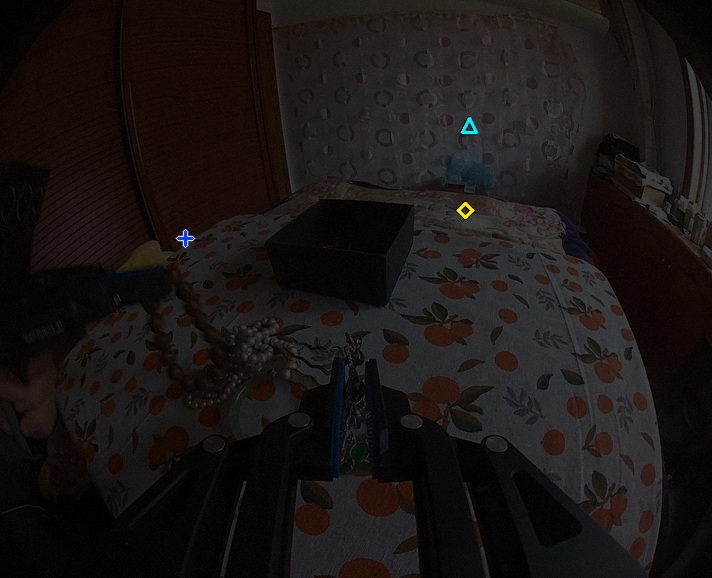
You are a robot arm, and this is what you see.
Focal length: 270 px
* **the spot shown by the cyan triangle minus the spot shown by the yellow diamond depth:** 38.7 cm
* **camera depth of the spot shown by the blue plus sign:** 90.8 cm
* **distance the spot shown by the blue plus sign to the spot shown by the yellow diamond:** 122.4 cm
